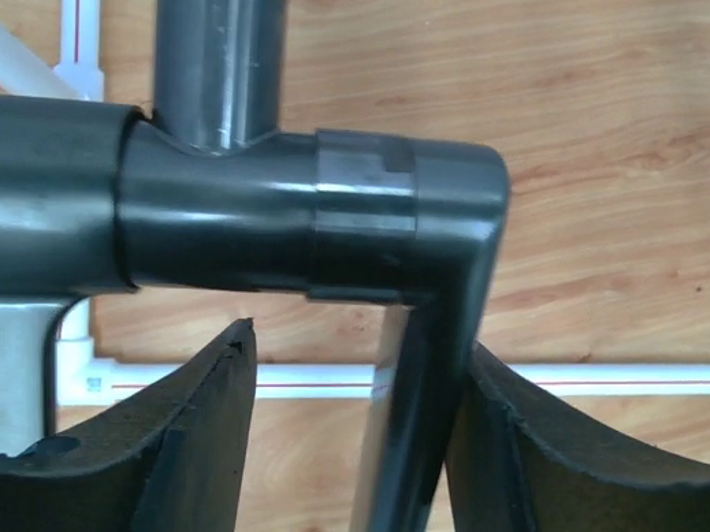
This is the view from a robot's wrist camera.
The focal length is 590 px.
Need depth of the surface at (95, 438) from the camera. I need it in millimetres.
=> About 76 millimetres
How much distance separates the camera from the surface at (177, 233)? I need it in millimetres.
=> About 82 millimetres
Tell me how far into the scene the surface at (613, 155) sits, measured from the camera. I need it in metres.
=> About 0.501 metres
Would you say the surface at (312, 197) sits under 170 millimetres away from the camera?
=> Yes
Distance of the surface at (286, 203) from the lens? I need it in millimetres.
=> About 82 millimetres
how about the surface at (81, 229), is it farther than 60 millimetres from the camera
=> Yes
